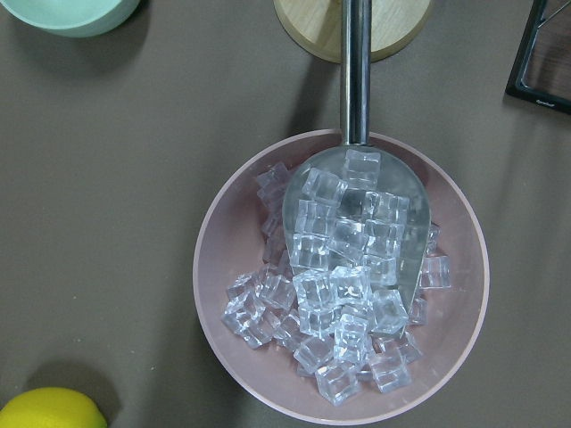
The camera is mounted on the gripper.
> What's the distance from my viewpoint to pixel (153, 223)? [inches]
I'd estimate 15.1 inches.
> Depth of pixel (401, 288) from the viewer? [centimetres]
Somewhere near 28.7 centimetres.
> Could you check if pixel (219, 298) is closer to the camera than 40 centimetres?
yes
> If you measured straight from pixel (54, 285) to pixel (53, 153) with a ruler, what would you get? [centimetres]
Close to 12.4 centimetres.
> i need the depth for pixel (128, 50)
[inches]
Close to 15.4 inches.
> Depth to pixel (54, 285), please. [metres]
Looks like 0.384 metres.
